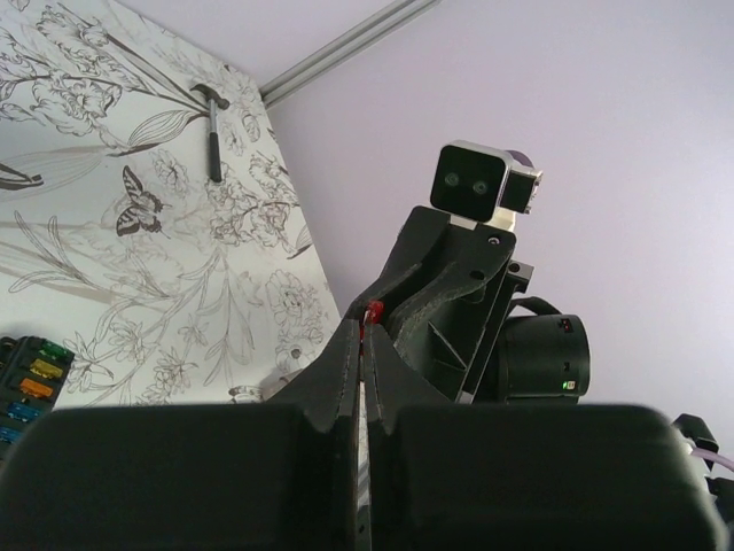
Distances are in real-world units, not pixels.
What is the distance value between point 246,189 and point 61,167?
11.20 inches

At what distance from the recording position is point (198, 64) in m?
0.683

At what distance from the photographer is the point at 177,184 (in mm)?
552

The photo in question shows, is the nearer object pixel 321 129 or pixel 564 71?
pixel 564 71

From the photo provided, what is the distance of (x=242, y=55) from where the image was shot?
76.2cm

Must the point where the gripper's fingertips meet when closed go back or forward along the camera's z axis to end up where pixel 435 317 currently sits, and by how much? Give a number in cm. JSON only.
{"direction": "forward", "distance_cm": 4.2}

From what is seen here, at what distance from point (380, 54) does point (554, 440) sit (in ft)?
2.926

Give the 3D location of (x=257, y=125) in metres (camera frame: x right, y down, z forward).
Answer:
(-0.192, -0.264, 0.780)

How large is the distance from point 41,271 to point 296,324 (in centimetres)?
35.1

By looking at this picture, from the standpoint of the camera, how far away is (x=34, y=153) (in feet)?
1.317

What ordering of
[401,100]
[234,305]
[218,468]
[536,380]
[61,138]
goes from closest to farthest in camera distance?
[218,468], [536,380], [61,138], [234,305], [401,100]

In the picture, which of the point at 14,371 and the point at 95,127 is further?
the point at 95,127

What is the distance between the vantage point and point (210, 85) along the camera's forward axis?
689 mm

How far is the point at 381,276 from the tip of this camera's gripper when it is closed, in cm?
4.6

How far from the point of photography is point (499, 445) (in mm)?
33

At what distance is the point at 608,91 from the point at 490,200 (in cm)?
59.3

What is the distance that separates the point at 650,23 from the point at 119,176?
78.6 centimetres

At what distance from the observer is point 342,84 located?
2.745 feet

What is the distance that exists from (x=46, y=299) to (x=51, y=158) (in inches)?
5.53

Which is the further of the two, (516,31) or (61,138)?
(516,31)

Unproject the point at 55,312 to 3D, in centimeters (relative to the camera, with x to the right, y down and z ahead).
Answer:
(-25.8, 2.9, 36.7)

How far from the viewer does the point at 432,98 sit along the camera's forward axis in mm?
793

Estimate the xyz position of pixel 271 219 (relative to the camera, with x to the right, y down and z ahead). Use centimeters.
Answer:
(-15.4, -9.1, 71.6)

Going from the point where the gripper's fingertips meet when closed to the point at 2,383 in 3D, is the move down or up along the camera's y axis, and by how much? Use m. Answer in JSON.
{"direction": "down", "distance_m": 0.053}

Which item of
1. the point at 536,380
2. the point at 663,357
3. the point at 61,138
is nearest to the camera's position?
the point at 536,380

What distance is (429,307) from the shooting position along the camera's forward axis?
0.172 metres

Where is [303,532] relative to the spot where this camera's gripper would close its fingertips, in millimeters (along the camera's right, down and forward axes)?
(0, 9, -103)
